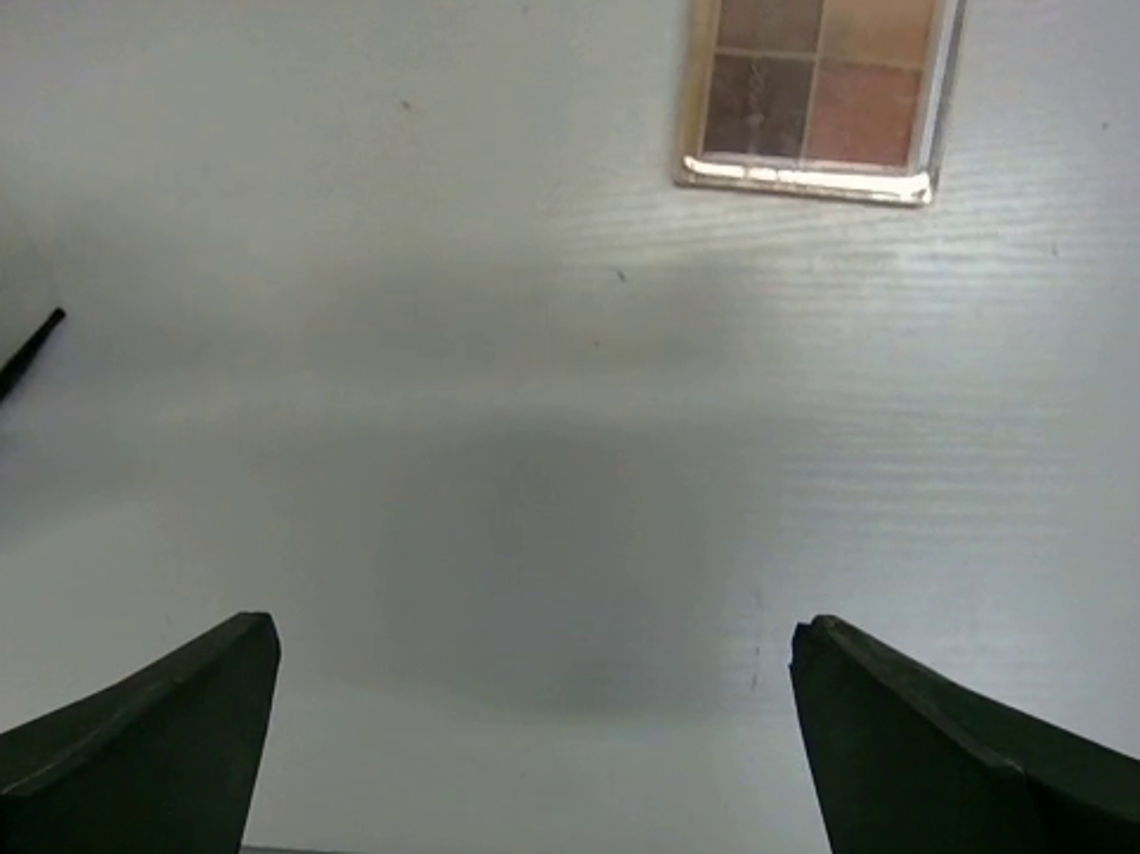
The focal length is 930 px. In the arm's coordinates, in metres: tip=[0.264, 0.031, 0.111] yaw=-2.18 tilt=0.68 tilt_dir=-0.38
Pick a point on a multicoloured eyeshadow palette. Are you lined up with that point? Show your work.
Multicoloured eyeshadow palette: pixel (828, 15)
Spot straight below the gripper: (613, 481)
Offset right in the picture ≈ 0.055 m
Offset up in the picture ≈ 0.125 m
Picture right, in the arm's axes = (cos(yaw), sin(yaw)) = (cos(-2.18), sin(-2.18)) = (-0.572, -0.820)
Picture up, in the arm's axes = (-sin(yaw), cos(yaw)) = (0.820, -0.572)
Move = offset right × picture right + offset up × picture up = 0.055 × (-0.572, -0.820) + 0.125 × (0.820, -0.572) = (0.071, -0.117) m
Goal = tip + move = (0.264, 0.031) + (0.071, -0.117) = (0.335, -0.086) m
Length of the move = √(0.071² + (-0.117)²) = 0.137 m
Lined up (within 0.02 m)? 0.137 ≥ 0.02, so no
